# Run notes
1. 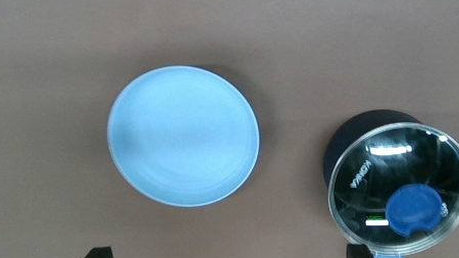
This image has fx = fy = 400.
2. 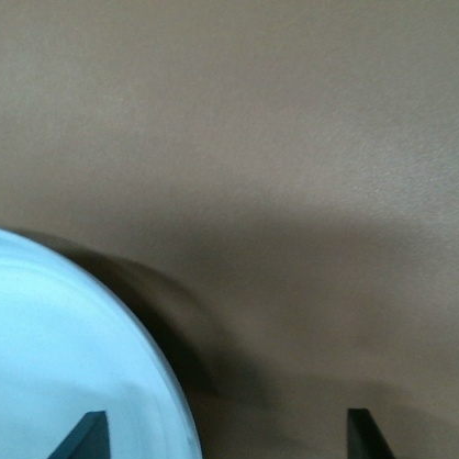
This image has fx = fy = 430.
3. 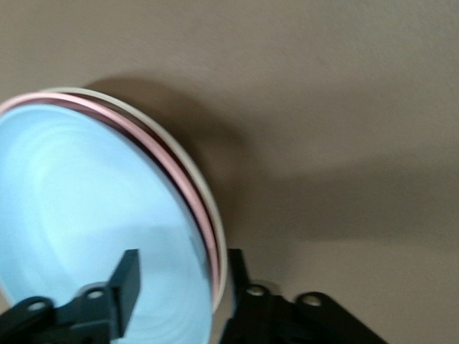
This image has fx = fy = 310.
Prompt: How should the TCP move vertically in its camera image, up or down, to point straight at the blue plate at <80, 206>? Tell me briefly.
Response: Up, toward the blue plate at <80, 206>.

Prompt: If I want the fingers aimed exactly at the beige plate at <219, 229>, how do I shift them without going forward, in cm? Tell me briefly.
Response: About 1.9 cm right and 1.8 cm up.

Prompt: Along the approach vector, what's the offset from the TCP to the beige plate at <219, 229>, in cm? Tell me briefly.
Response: That'd be 0.6 cm.

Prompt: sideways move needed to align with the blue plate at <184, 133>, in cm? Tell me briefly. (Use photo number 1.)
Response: 8.5 cm left or so.

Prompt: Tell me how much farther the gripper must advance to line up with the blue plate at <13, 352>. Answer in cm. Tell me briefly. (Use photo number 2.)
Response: 3.5 cm more.

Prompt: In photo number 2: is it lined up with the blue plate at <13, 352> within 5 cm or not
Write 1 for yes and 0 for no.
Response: 0

